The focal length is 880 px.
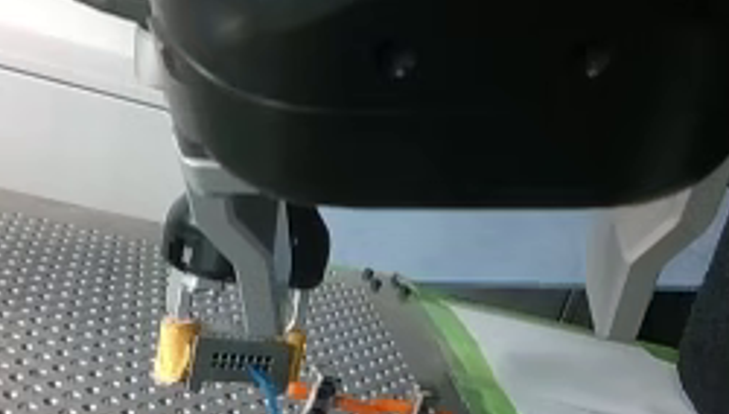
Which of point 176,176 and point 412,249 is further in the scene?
point 176,176

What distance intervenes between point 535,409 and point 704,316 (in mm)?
274

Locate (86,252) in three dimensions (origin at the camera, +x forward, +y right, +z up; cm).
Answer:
(69.9, -21.9, -3.6)

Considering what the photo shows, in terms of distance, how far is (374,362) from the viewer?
25.66 inches

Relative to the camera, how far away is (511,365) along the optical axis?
741mm

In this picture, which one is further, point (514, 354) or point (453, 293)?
point (453, 293)

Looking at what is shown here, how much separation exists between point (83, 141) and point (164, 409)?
81.4 centimetres

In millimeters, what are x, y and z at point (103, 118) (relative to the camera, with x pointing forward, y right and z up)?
(1233, -357, 121)

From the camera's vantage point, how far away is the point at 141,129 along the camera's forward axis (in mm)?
1247

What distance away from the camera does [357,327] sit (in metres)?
0.714

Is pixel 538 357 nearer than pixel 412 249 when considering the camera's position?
Yes

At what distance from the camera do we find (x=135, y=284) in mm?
667

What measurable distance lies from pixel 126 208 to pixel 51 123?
152 mm

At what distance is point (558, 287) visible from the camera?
3.047 feet

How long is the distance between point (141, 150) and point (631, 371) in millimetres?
742

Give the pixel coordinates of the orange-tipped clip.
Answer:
[365,409]

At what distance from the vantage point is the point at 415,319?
2.563 feet

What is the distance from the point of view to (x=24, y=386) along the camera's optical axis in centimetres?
47.6
